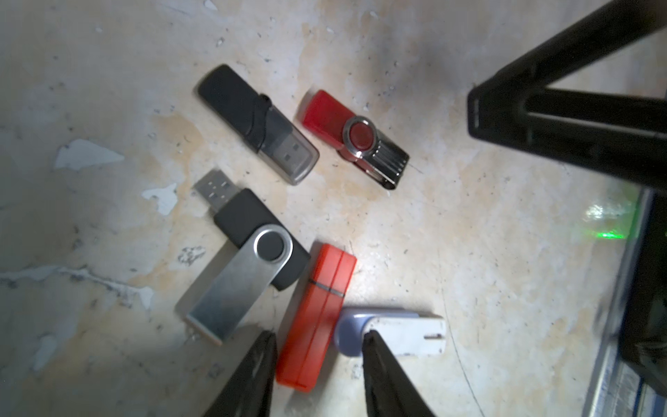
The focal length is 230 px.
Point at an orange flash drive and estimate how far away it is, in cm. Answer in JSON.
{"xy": [317, 317], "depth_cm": 9.1}
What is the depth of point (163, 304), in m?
0.085
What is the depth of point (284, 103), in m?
0.106
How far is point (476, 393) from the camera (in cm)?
12.5
